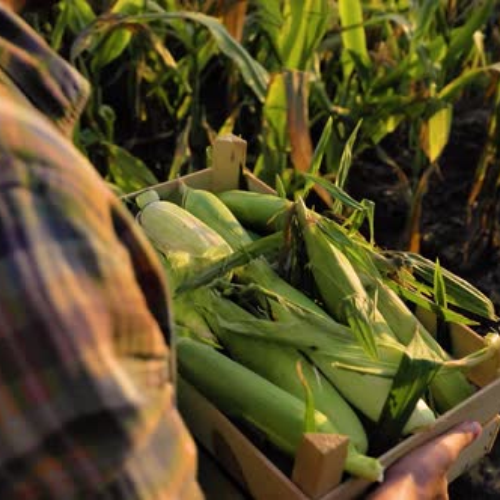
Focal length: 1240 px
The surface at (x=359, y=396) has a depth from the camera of 1.23 metres.
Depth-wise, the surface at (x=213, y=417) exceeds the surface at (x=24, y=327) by 0.42 metres.
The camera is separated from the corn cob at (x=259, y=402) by 1.20 metres.
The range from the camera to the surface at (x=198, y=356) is 1.23 metres.
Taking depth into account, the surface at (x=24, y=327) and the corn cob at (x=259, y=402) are 0.46 metres apart.
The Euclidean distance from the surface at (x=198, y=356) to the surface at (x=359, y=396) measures 0.16 metres.
